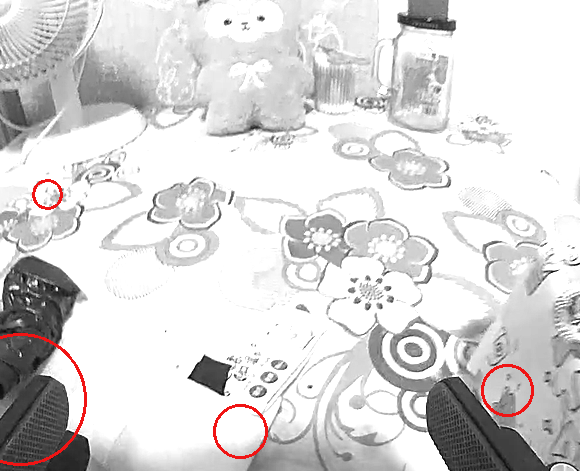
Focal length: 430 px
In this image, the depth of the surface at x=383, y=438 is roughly 19.4 centimetres.
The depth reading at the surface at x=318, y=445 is 19.1 centimetres.
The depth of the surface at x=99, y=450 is 15.6 centimetres.
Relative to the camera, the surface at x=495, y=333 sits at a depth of 18.7 centimetres.
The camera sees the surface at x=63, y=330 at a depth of 25.0 centimetres.
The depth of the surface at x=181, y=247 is 32.0 centimetres.
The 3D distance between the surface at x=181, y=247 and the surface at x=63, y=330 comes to 10.9 centimetres.
